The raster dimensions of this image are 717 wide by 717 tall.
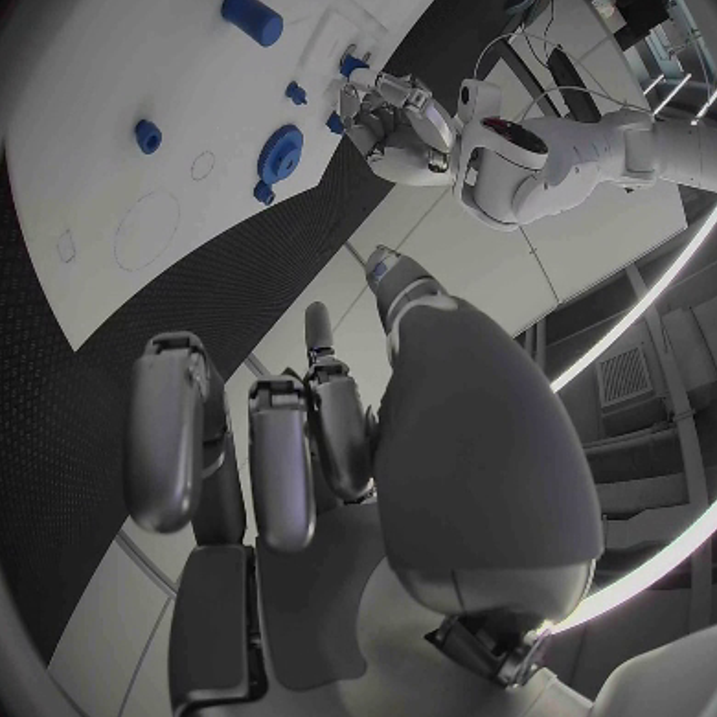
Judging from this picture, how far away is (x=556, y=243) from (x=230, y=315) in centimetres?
163.8

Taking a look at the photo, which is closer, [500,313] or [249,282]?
[249,282]

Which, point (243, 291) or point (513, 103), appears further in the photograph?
point (513, 103)

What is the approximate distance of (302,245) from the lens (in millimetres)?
631

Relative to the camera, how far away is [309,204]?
0.473 meters

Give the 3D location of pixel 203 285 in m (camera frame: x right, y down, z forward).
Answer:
(-0.225, -0.083, 0.316)

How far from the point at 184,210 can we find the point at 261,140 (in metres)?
0.097

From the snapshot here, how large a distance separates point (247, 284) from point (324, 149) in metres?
0.258

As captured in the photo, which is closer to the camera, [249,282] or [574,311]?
[249,282]

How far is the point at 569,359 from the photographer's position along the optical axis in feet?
6.880

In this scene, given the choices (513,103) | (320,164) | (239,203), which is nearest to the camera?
(239,203)

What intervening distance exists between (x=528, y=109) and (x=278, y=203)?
140.3 cm

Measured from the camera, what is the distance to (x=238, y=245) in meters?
0.338

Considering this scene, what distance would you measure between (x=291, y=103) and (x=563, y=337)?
304.7cm

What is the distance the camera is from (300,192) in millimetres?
388

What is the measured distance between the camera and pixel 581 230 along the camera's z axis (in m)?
1.010

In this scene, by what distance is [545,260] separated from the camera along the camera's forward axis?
3.870ft

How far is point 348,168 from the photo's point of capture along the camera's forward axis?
49.8cm

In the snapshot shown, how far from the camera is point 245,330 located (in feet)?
2.228

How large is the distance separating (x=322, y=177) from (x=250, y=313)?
343 millimetres

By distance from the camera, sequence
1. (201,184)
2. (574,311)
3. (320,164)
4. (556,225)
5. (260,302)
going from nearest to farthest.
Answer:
(201,184)
(320,164)
(260,302)
(556,225)
(574,311)

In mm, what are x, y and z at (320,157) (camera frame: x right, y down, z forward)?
(-66, -258, 349)

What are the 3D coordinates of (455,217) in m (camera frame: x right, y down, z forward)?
(0.587, -0.704, 1.371)
